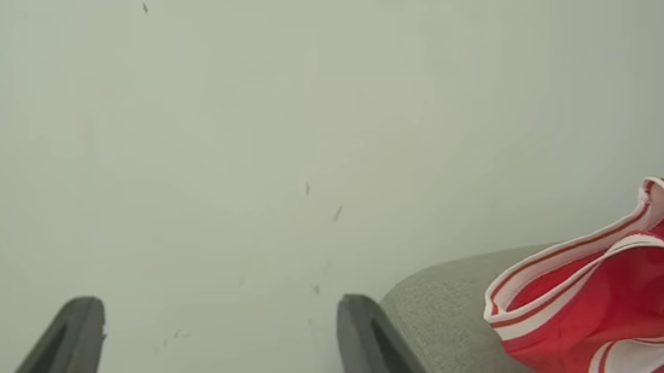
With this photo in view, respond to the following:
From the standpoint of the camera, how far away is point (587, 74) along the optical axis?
0.688m

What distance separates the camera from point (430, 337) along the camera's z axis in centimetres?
46.2

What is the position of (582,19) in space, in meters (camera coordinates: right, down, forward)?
(0.252, -0.165, 0.673)

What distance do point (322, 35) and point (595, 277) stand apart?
389mm

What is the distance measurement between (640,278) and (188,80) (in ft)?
1.503

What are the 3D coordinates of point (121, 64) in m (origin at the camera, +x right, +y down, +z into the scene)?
(-0.217, -0.128, 0.614)

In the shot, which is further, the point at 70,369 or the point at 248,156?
the point at 248,156

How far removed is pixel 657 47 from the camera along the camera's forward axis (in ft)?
2.269

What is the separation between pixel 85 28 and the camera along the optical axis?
60.0cm

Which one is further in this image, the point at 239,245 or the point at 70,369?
the point at 239,245

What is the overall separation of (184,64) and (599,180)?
479 mm

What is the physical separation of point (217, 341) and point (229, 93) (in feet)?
0.969

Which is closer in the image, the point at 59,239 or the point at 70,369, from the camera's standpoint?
the point at 70,369

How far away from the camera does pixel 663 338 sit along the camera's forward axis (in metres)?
0.341

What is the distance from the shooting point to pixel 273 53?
636 millimetres

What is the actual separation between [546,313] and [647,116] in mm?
443

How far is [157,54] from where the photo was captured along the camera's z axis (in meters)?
0.618

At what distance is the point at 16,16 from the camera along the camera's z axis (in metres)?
0.587

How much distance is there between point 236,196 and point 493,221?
0.298m

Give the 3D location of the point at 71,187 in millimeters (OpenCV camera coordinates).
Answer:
(-288, -3, 633)

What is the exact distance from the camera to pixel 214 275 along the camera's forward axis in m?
0.682
